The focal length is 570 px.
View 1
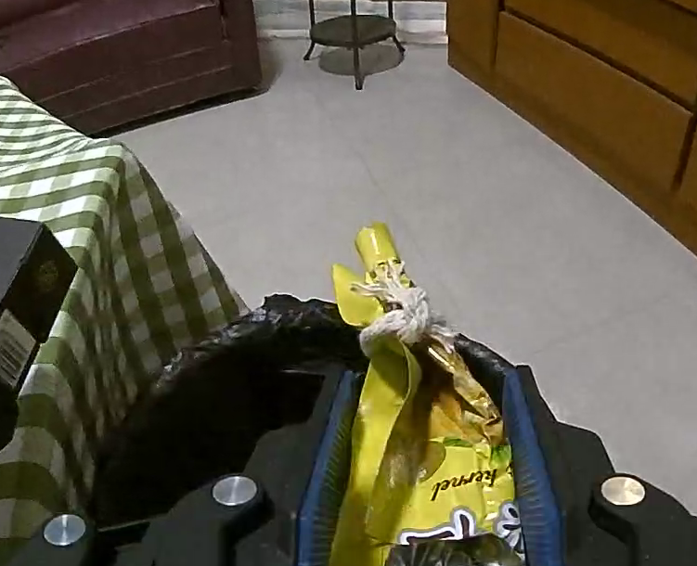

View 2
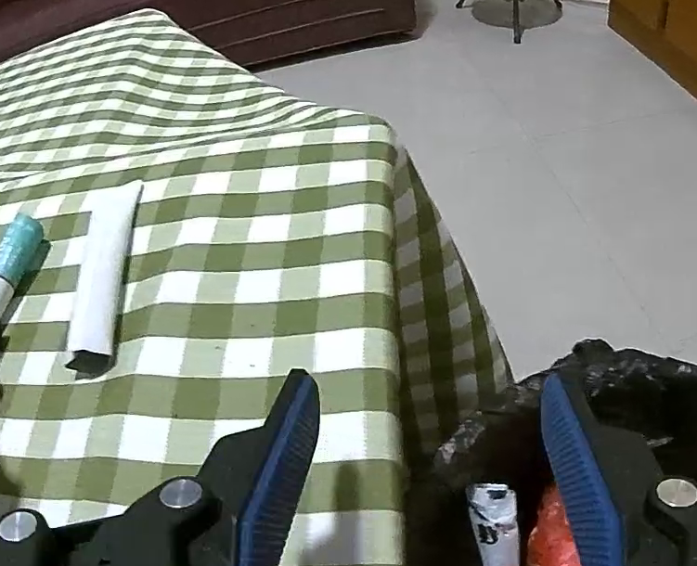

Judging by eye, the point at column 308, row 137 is 9.7 inches from the camera.
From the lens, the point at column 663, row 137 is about 44.5 inches away.
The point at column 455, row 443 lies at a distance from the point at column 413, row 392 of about 4.5 inches.
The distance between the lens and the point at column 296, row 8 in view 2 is 58.7 inches.
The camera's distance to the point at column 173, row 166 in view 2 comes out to 9.7 inches.
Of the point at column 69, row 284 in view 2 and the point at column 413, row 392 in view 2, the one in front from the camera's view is the point at column 69, row 284 in view 2.
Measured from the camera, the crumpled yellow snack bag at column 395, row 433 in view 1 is 4.3 inches away.
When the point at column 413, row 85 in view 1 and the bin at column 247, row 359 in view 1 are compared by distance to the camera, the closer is the bin at column 247, row 359 in view 1.
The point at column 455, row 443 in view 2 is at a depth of 8.9 inches.
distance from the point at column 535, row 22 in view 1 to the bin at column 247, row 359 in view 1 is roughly 49.8 inches
